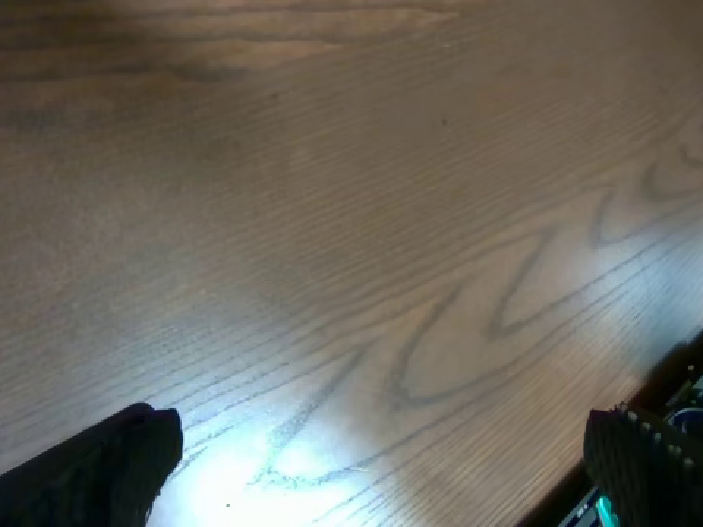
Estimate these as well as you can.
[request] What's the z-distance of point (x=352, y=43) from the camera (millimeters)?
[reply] approximately 306 mm
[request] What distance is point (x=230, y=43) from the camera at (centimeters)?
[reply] approximately 27.3 cm
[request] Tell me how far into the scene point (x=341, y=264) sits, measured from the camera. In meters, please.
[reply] approximately 0.302 m
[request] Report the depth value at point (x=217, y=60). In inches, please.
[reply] approximately 10.6 in
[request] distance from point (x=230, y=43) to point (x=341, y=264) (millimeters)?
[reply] approximately 142 mm
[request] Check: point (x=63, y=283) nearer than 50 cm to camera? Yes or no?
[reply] yes
